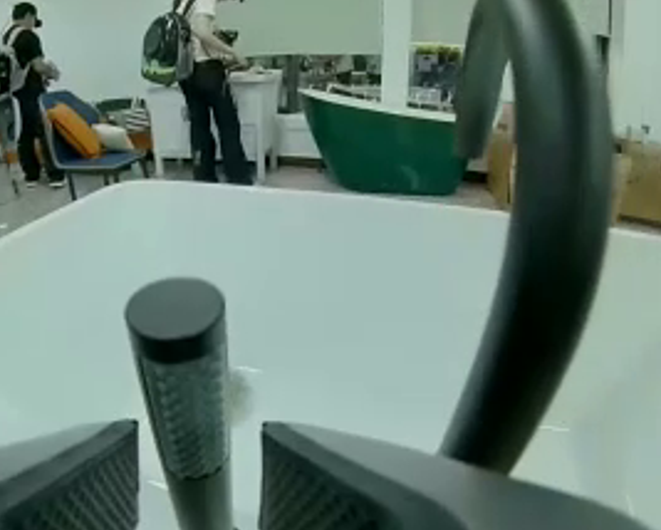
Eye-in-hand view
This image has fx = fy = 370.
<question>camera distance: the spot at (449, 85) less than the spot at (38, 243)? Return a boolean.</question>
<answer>false</answer>
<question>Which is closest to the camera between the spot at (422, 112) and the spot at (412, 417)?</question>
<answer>the spot at (412, 417)</answer>
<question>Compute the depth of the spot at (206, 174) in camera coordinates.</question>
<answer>2.30 m</answer>
